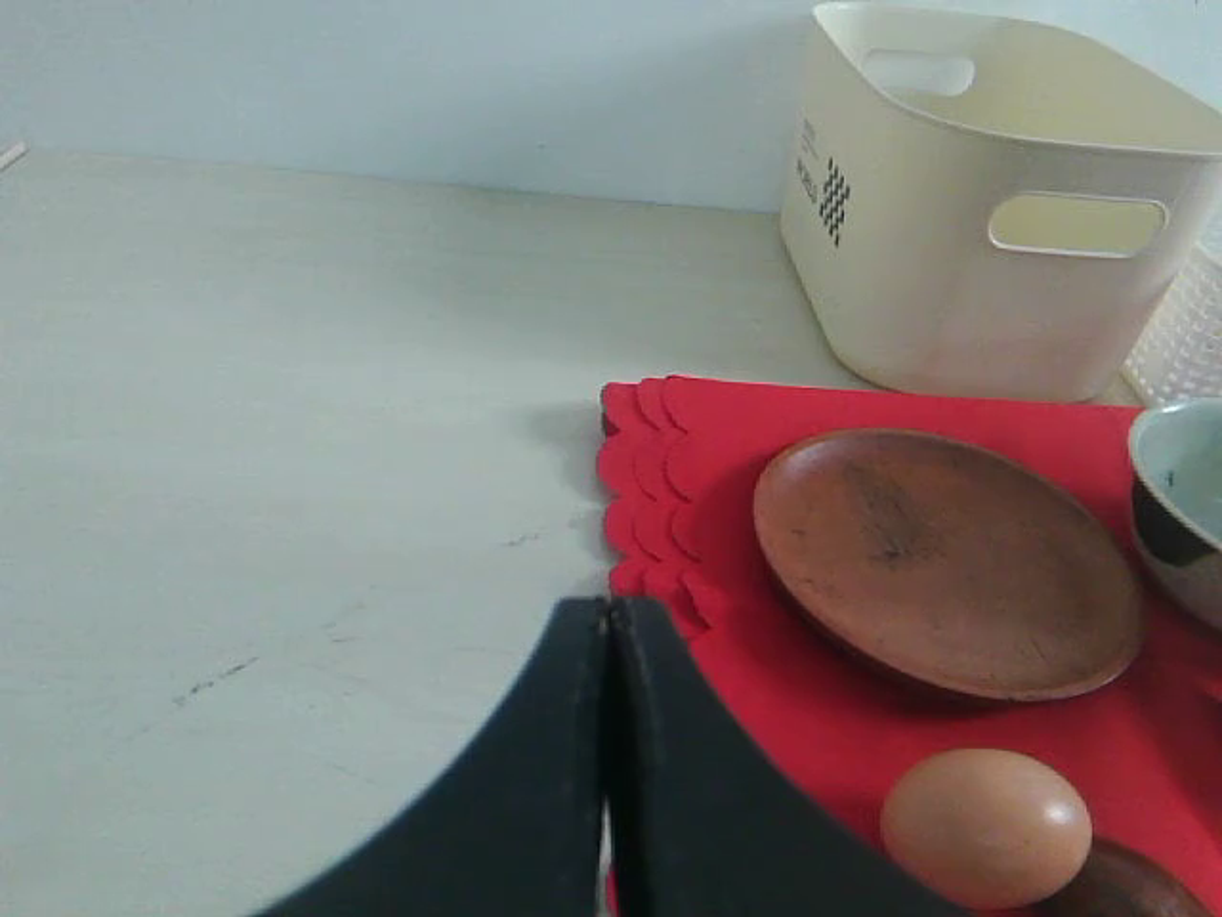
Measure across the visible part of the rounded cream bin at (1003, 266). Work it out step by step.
Actual span: about 22.8 cm
Edge pixels: (786, 175), (1191, 244)
Span in pixels = sqrt((1191 - 786)^2 + (244 - 175)^2) = 411 px
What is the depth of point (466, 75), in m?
0.609
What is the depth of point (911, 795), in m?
0.258
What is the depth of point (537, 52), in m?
0.601
